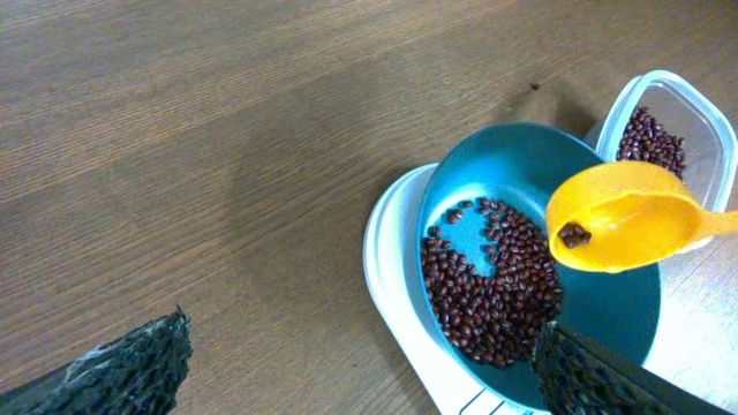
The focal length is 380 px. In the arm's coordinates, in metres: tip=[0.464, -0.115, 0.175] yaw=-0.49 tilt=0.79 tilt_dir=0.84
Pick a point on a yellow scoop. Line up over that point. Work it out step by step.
Yellow scoop: pixel (626, 200)
Going straight down, the gripper lands at: (305, 331)
Error right in the picture: about 0.139 m
Error up in the picture: about 0.064 m
Picture right, in the arm's axes = (cos(yaw), sin(yaw)) = (cos(-0.49), sin(-0.49)) = (0.882, -0.471)
Picture up, in the arm's axes = (-sin(yaw), cos(yaw)) = (0.471, 0.882)
Move = error right * picture right + error up * picture up = 0.139 * (0.882, -0.471) + 0.064 * (0.471, 0.882) = (0.153, -0.009) m
Target = tip + move = (0.464, -0.115) + (0.153, -0.009) = (0.617, -0.124) m
Length of the move = sqrt(0.153^2 + (-0.009)^2) = 0.153 m
Lined up to begin with (within 0.02 m)? 0.153 >= 0.02, so no
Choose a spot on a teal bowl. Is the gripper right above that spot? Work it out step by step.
Teal bowl: pixel (513, 161)
Going straight down, the gripper lands at: (305, 331)
Error right in the picture: about 0.135 m
Error up in the picture: about 0.119 m
Picture right, in the arm's axes = (cos(yaw), sin(yaw)) = (cos(-0.49), sin(-0.49)) = (0.882, -0.471)
Picture up, in the arm's axes = (-sin(yaw), cos(yaw)) = (0.471, 0.882)
Move = error right * picture right + error up * picture up = 0.135 * (0.882, -0.471) + 0.119 * (0.471, 0.882) = (0.175, 0.041) m
Target = tip + move = (0.464, -0.115) + (0.175, 0.041) = (0.639, -0.074) m
Length of the move = sqrt(0.175^2 + 0.041^2) = 0.180 m
Lined up (within 0.02 m)? 0.180 >= 0.02, so no
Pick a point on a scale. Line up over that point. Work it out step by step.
Scale: pixel (462, 398)
Going straight down, the gripper lands at: (305, 331)
Error right in the picture: about 0.111 m
Error up in the picture: about -0.044 m
Picture right, in the arm's axes = (cos(yaw), sin(yaw)) = (cos(-0.49), sin(-0.49)) = (0.882, -0.471)
Picture up, in the arm's axes = (-sin(yaw), cos(yaw)) = (0.471, 0.882)
Move = error right * picture right + error up * picture up = 0.111 * (0.882, -0.471) + (-0.044) * (0.471, 0.882) = (0.077, -0.091) m
Target = tip + move = (0.464, -0.115) + (0.077, -0.091) = (0.541, -0.206) m
Length of the move = sqrt(0.077^2 + (-0.091)^2) = 0.119 m
Lined up to begin with (within 0.02 m)? 0.119 >= 0.02, so no
